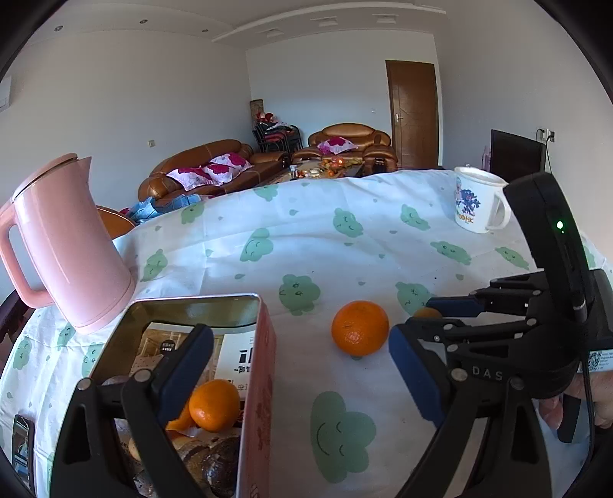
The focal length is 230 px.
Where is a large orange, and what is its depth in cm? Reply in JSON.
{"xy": [359, 328], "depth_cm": 16.6}
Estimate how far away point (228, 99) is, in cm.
313.0
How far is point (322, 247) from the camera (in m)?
0.315
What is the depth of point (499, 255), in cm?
25.2
